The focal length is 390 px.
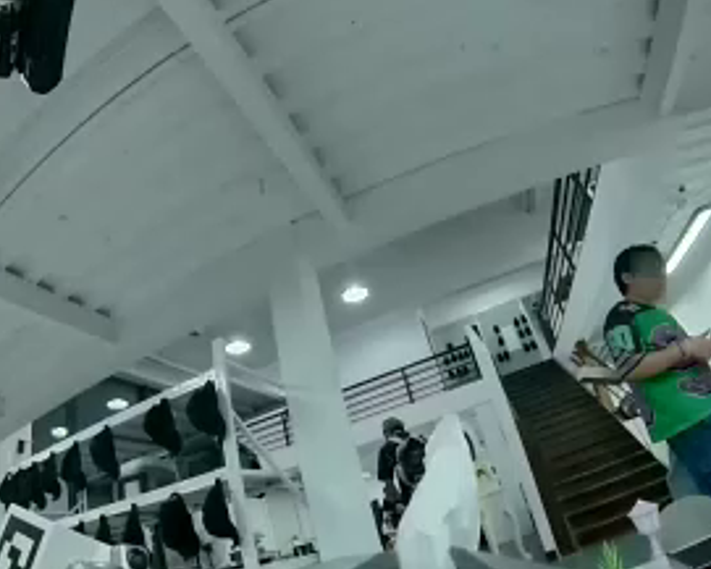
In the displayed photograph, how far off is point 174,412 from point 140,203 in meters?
1.188

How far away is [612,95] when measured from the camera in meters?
2.018

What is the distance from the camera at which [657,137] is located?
198.9cm

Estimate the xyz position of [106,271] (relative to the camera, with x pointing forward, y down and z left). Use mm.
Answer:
(2450, -128, 1609)

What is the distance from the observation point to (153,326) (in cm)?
270.1

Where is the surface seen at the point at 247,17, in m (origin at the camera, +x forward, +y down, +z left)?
(1.484, -1.064, 0.447)

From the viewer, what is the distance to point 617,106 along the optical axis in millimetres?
2047

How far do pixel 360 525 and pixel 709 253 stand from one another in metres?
4.268

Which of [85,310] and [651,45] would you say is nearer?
[651,45]

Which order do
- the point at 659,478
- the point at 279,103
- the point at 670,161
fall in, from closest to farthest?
1. the point at 279,103
2. the point at 670,161
3. the point at 659,478

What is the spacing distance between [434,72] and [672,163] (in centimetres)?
223.4

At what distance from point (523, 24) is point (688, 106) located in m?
1.264

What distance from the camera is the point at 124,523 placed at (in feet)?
5.109

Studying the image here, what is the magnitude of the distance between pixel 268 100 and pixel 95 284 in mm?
1727

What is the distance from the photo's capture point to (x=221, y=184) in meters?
2.163

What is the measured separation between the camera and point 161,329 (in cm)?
266.3

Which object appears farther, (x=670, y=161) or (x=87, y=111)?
(x=670, y=161)

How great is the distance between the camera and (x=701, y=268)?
337.5cm

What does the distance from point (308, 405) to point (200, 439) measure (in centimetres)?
55.2

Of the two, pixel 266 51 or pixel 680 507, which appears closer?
pixel 680 507

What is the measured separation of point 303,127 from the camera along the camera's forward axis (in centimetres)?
199.8

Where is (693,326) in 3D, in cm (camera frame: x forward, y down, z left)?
(370.3, 35.1, -403.1)

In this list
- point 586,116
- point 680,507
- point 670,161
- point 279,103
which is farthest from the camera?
point 670,161
